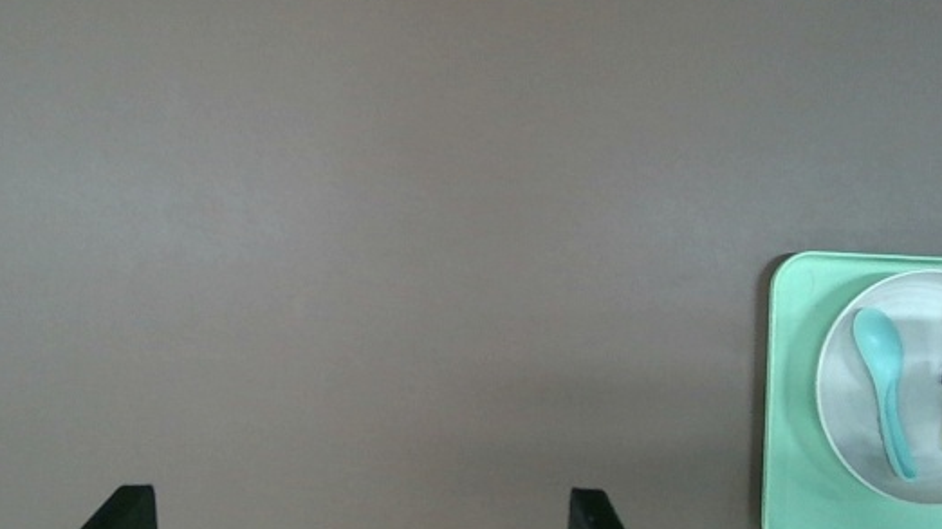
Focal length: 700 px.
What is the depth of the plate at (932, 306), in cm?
59.0
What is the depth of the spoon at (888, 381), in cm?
58.5
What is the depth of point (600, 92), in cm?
60.1
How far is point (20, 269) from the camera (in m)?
0.576
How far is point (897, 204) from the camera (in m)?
0.607
